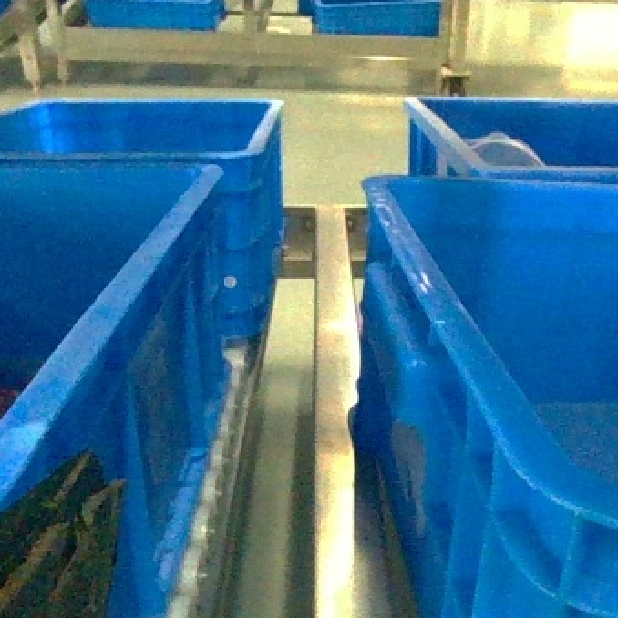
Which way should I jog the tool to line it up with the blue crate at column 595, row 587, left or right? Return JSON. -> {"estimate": "right"}
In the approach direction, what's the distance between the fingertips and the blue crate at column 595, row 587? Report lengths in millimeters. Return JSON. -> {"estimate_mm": 37}
